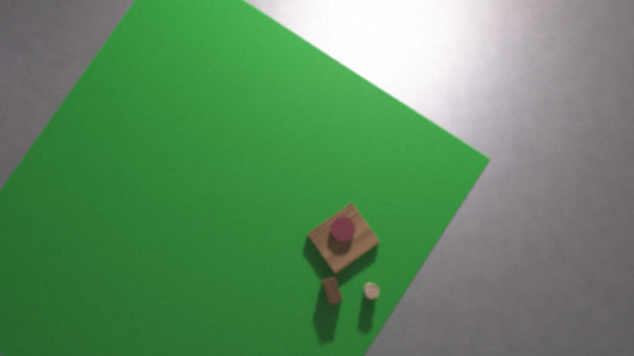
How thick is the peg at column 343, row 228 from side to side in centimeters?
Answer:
5 cm
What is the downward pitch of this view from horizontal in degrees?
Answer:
82 deg
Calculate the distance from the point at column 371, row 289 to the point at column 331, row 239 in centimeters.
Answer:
13 cm
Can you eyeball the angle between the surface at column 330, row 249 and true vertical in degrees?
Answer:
90 deg
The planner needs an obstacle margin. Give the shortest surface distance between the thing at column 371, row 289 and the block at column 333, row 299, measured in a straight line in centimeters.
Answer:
5 cm
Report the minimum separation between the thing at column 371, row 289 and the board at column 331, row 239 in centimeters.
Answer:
6 cm
